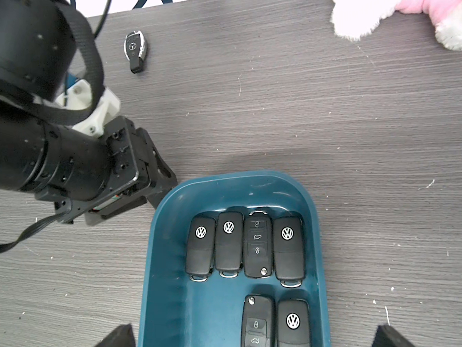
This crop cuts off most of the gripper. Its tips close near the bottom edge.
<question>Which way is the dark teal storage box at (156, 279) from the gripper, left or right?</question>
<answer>Left.</answer>
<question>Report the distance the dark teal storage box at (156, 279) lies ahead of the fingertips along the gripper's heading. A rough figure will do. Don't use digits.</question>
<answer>Five inches.</answer>
